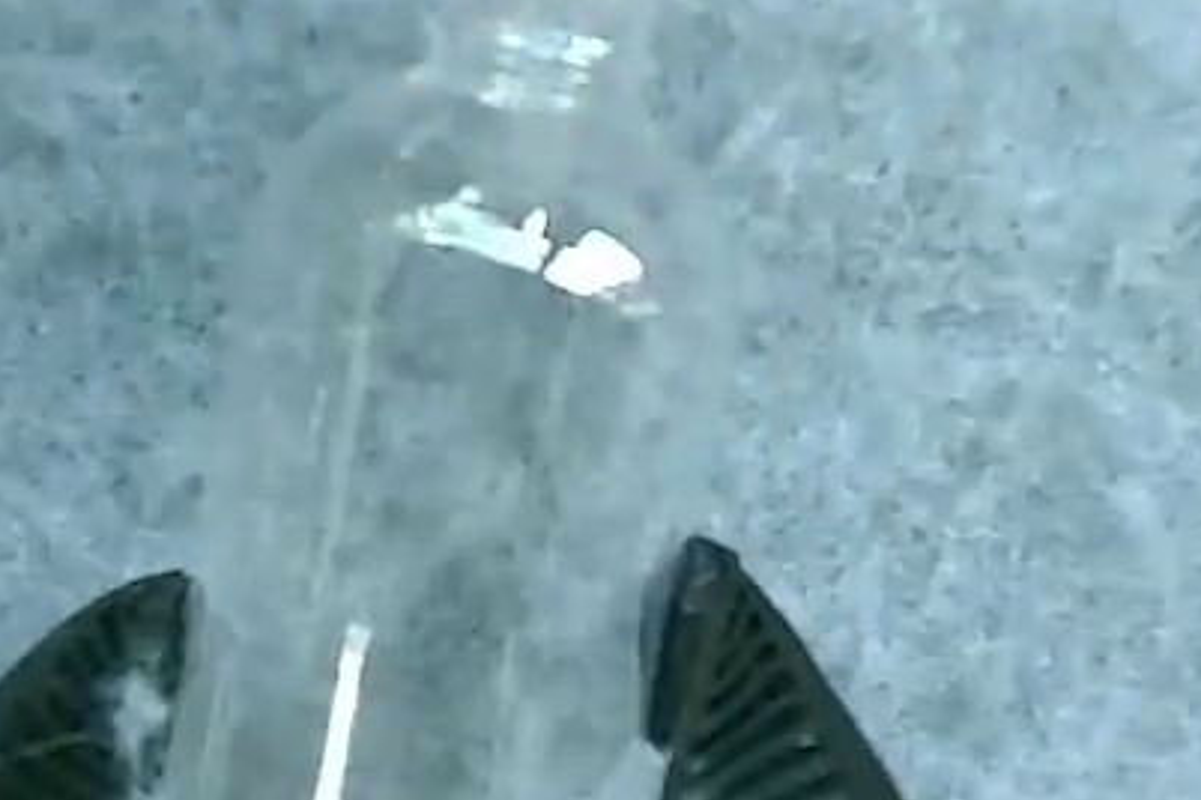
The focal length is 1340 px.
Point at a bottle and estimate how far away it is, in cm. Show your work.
Position in the image: (467, 359)
Opposite edges: (218, 452), (682, 525)
Apparent size = sqrt((682 - 218)^2 + (525 - 452)^2) = 470 px
True size ≈ 4.6 cm
Depth = focal length * true size / apparent size = 1340 * 4.6 / 470 = 13.1 cm
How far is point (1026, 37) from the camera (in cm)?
13.2
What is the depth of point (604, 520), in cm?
13.0
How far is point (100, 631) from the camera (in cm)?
10.9
